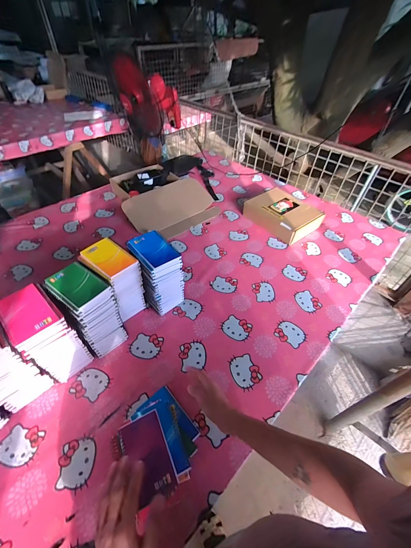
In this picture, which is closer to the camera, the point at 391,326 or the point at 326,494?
the point at 326,494

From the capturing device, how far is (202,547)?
1.005m

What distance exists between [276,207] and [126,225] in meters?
0.647

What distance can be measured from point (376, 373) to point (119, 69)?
246.9 centimetres

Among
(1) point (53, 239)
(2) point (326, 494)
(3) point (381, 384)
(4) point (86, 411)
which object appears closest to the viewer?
(2) point (326, 494)

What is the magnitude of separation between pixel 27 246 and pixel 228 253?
0.781 metres

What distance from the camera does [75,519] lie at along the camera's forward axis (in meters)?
0.444

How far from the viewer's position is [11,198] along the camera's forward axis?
196.8cm

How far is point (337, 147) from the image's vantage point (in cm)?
113.8

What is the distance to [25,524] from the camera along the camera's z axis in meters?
0.438

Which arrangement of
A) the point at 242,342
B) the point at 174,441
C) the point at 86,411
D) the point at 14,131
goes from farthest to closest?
the point at 14,131
the point at 242,342
the point at 86,411
the point at 174,441

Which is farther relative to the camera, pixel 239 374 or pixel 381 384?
pixel 381 384

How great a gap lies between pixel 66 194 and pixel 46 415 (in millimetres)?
2172

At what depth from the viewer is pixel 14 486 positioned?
0.472 metres

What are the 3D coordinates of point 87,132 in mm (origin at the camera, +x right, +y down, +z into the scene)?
(-967, -1155, 1999)

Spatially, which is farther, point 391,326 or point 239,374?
point 391,326

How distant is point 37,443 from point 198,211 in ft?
3.106

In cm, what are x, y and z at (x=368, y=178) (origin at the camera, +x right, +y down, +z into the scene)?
(75.7, -44.5, 113.7)

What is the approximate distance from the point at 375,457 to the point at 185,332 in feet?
4.470

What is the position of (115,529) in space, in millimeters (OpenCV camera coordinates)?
(-133, 376, 360)

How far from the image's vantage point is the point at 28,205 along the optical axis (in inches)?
81.62

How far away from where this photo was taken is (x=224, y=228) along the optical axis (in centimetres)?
105.5

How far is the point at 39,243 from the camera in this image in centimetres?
96.6
